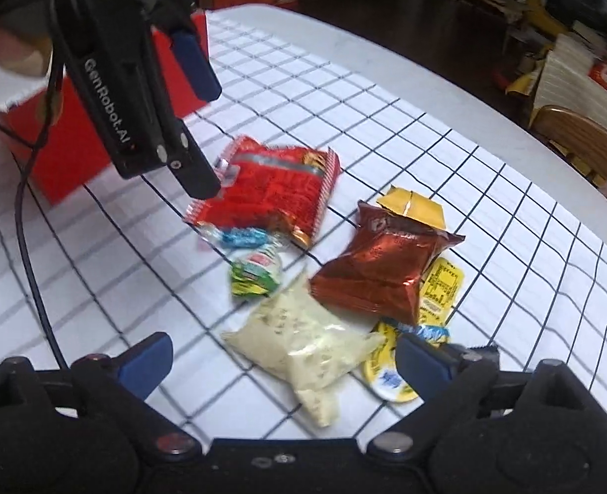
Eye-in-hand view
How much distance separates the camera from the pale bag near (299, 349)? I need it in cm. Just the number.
19.6

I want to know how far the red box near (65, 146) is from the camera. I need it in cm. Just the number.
25.4

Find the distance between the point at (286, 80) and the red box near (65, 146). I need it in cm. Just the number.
27.5

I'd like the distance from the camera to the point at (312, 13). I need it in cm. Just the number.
243.3

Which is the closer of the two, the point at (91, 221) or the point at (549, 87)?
point at (91, 221)

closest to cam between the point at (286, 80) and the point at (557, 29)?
point at (286, 80)

